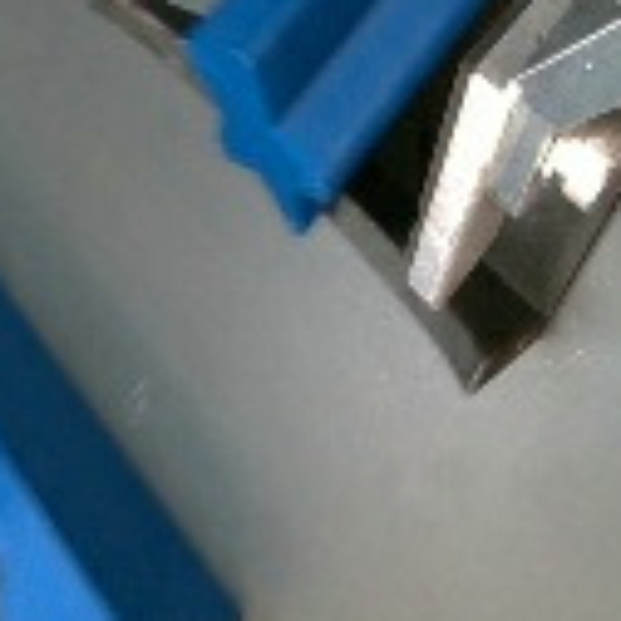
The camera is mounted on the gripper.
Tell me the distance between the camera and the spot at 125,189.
282 mm
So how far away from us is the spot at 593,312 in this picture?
218 mm
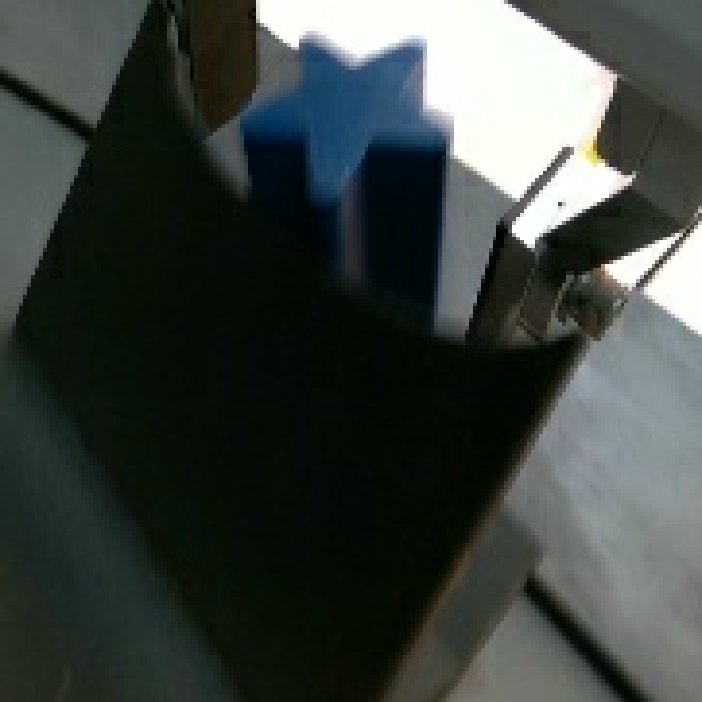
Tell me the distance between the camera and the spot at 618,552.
317 mm
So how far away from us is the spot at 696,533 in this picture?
328 mm
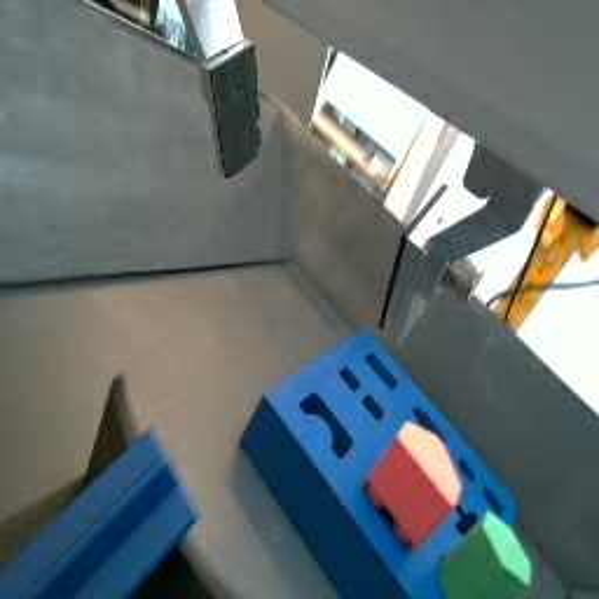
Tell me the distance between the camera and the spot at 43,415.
251 mm
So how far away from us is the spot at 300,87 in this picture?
1090 mm
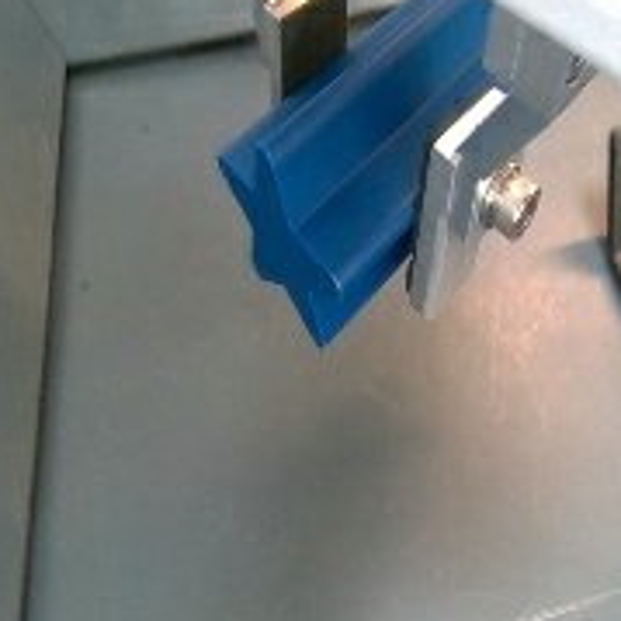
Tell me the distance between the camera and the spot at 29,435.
209 mm
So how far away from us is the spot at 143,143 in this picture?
286 mm
